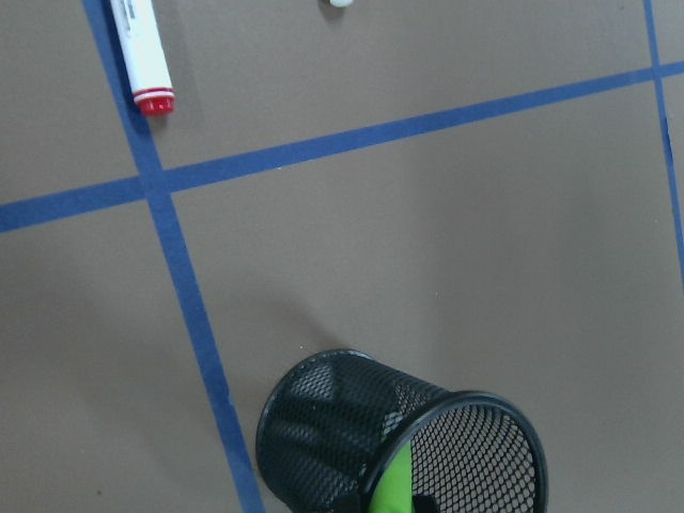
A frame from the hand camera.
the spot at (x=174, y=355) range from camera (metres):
0.215
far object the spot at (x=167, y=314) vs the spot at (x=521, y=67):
spot at (x=521, y=67)
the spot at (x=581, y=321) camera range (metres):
0.350
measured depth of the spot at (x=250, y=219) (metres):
0.230
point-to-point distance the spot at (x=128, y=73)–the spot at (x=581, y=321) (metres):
0.321
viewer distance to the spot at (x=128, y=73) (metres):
0.197
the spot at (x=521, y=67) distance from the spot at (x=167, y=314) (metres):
0.260
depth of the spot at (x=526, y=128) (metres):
0.318
